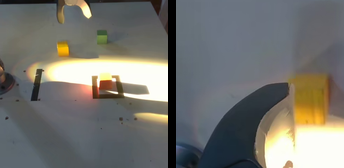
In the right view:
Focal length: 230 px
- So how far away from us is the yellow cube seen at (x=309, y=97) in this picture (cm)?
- 22.8 cm.
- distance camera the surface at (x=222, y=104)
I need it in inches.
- It's about 12.6 in away.
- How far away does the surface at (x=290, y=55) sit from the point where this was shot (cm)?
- Approximately 25.6 cm.
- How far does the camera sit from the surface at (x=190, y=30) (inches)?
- I'd say 11.4 in.
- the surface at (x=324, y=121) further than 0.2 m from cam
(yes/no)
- yes
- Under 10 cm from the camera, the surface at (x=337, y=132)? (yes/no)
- no
